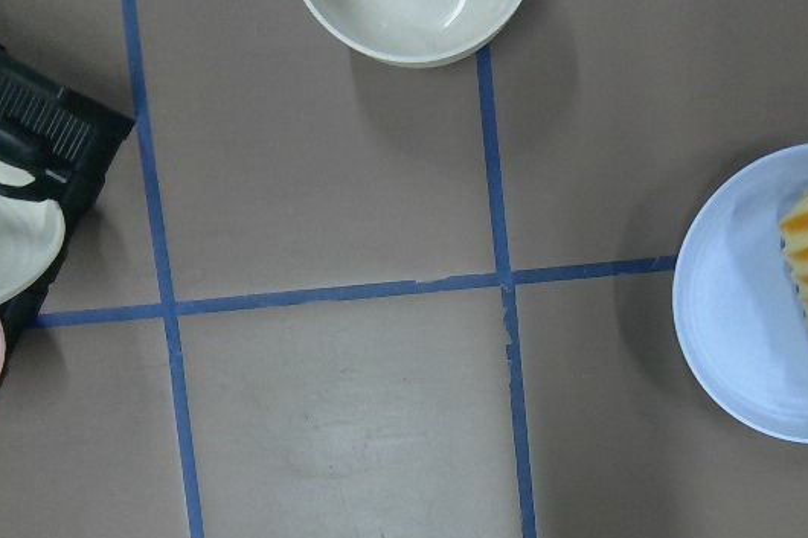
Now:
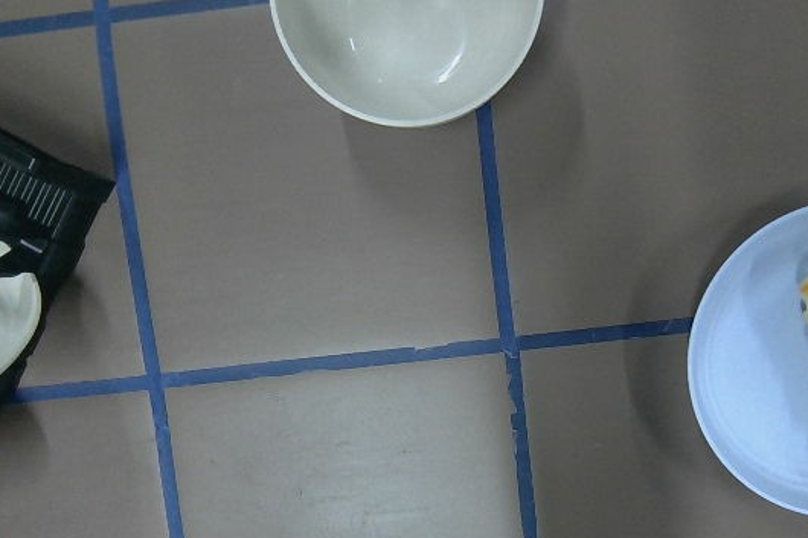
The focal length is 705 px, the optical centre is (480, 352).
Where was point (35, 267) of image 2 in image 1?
[59, 196]
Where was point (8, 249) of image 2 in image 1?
[33, 178]
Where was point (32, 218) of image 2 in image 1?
[57, 153]
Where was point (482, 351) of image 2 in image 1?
[479, 284]
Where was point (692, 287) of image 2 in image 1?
[679, 225]
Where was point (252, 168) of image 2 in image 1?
[264, 107]
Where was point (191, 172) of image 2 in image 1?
[207, 111]
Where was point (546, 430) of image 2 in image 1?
[539, 360]
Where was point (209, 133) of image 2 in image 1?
[224, 73]
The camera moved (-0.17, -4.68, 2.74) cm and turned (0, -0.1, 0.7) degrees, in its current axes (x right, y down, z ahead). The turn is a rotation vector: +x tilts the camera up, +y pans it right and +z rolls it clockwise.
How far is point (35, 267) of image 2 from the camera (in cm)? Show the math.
Same point in image 1: (59, 196)
Lens distortion: small
With the camera's turn undone = (59, 196) rotated by (0, 0.1, -0.7) degrees = (59, 201)
Parallax in y = 201 - 267 = -66 px
Pixels from centre = 201 - 352 = -151 px
Depth = (focal length × move down - pixels from centre × move ahead) / parallax = (705 × (-4.68) - (-151) × 2.74) / (-66) = (-3299.4 - (-413.74)) / (-66) = -2885.66 / (-66) = 43.7 cm
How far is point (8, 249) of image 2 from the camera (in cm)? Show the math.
Same point in image 1: (33, 178)
Lens distortion: small
With the camera's turn undone = (33, 178) rotated by (0, 0.1, -0.7) degrees = (33, 184)
Parallax in y = 184 - 249 = -65 px
Pixels from centre = 184 - 352 = -168 px
Depth = (focal length × move down - pixels from centre × move ahead) / parallax = (705 × (-4.68) - (-168) × 2.74) / (-65) = (-3299.4 - (-460.32)) / (-65) = -2839.08 / (-65) = 43.7 cm
